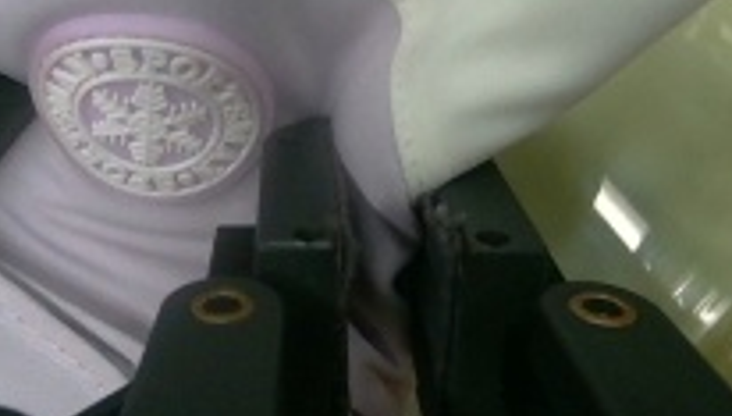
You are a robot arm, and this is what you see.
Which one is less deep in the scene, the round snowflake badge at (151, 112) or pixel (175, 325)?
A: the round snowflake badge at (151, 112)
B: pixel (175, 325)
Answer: B
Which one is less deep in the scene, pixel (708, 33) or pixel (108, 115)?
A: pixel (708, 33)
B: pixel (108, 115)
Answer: B
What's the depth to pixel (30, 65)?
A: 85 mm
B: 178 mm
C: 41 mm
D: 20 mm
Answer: A
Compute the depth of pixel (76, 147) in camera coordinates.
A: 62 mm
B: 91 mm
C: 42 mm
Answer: B
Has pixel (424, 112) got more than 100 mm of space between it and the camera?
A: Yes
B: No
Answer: B
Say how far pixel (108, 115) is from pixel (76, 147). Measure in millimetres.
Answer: 8 mm
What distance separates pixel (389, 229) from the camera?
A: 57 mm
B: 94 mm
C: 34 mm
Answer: B
